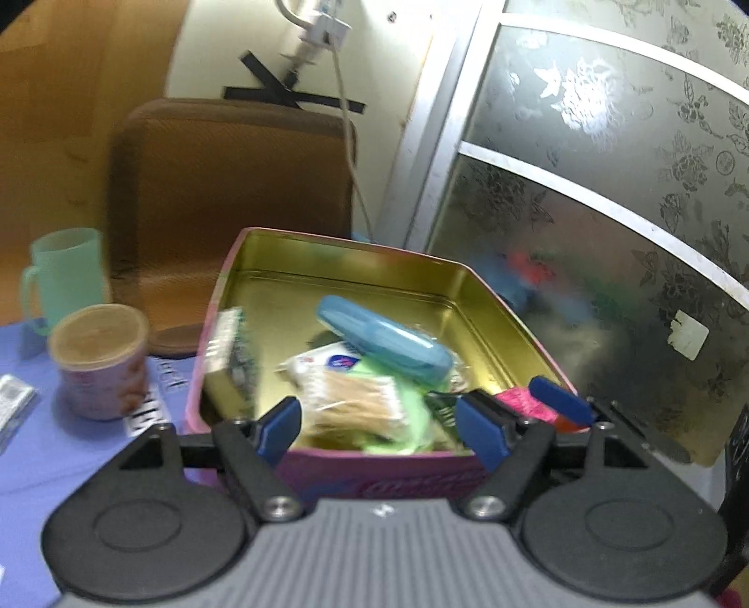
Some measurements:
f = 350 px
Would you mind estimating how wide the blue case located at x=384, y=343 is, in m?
0.039 m
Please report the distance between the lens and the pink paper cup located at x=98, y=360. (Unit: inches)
6.8 in
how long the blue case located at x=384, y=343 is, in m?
0.142 m
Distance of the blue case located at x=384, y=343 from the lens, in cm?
29.8 cm
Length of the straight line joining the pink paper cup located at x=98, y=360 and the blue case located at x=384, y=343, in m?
0.228 m
